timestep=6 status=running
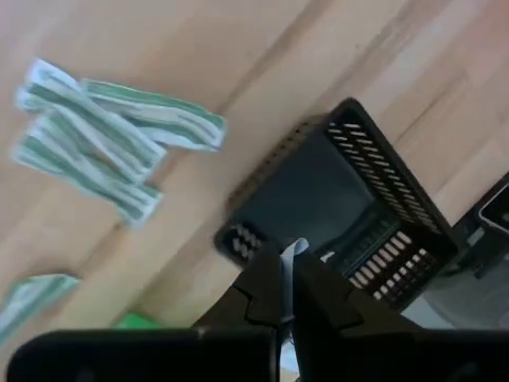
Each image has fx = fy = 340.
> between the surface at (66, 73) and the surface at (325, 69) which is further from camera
The surface at (325, 69).
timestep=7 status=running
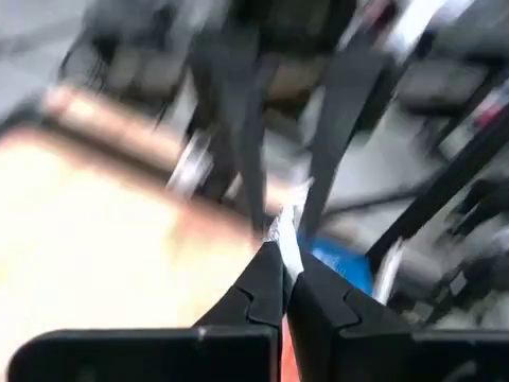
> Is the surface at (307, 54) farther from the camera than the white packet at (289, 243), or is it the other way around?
The surface at (307, 54).
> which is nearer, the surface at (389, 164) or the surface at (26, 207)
The surface at (26, 207).
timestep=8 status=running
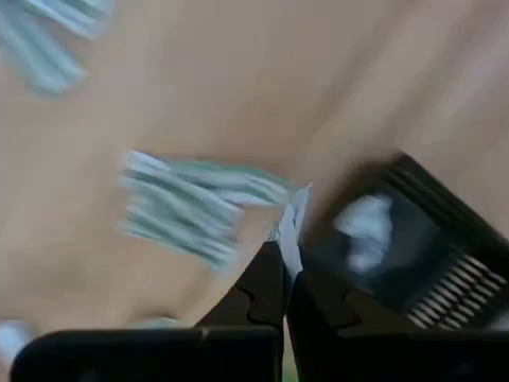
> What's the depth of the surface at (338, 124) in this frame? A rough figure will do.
249 mm.
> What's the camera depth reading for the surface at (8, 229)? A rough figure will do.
239 mm.
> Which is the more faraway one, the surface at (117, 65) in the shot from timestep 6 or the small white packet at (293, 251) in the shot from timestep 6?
The surface at (117, 65) in the shot from timestep 6.
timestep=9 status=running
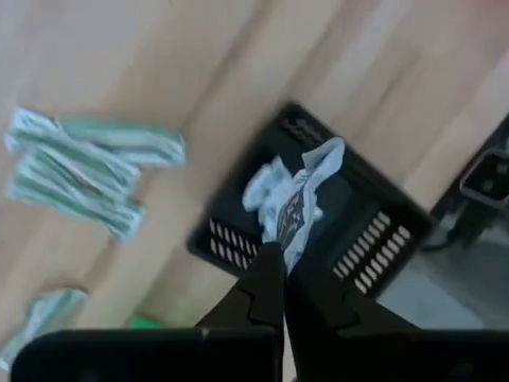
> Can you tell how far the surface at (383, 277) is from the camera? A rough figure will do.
271 mm.
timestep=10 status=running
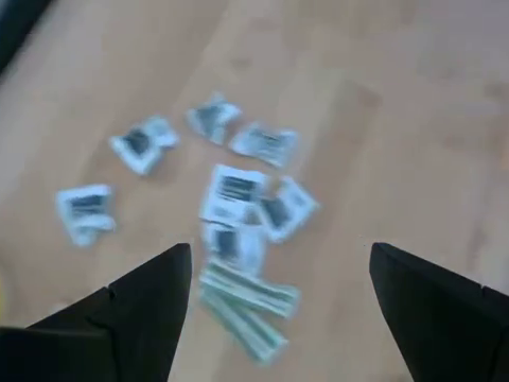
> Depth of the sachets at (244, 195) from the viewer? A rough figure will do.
323 mm.
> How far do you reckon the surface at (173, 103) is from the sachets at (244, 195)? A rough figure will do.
115 mm.
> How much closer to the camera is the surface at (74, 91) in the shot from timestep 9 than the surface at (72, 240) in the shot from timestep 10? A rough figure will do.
82 mm.
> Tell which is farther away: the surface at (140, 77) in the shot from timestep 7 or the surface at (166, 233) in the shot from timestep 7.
The surface at (166, 233) in the shot from timestep 7.
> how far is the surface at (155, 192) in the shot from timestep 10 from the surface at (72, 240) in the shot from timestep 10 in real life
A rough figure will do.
83 mm.
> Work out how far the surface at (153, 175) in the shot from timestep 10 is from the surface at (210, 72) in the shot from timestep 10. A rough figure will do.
120 mm.
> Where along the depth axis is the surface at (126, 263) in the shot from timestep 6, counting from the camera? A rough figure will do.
239 mm.
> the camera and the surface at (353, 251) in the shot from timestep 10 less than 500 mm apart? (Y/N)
Y.
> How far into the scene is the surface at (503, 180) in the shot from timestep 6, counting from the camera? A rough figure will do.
309 mm.
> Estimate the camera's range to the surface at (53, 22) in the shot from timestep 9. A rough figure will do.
202 mm.
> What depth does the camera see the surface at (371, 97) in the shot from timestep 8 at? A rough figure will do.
246 mm.
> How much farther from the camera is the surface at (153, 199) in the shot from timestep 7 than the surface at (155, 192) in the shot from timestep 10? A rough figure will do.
303 mm.
